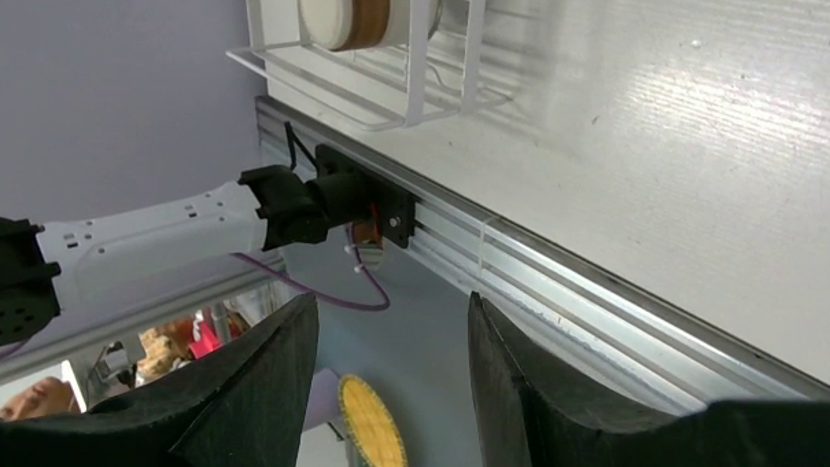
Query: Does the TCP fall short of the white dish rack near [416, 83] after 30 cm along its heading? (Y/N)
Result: N
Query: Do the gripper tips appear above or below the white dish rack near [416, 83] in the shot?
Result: below
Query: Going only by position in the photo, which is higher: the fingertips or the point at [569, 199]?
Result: the point at [569, 199]
